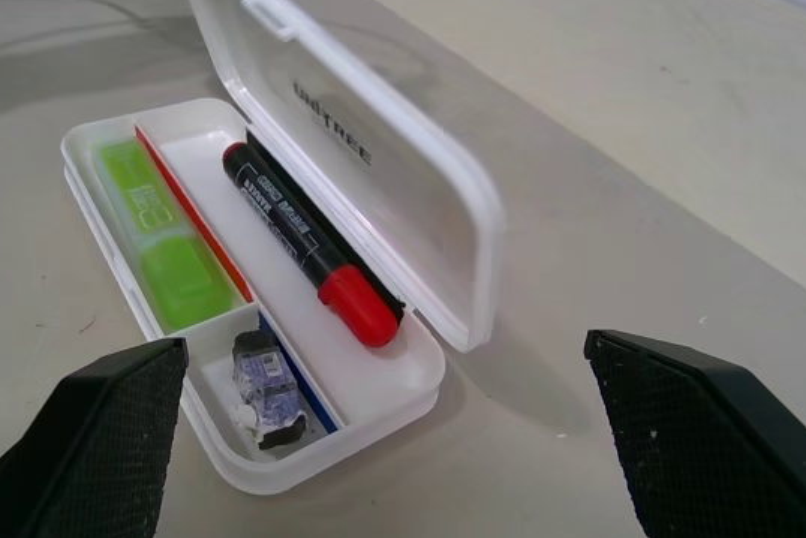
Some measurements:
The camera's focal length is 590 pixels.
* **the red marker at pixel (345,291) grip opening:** 0.015 meters
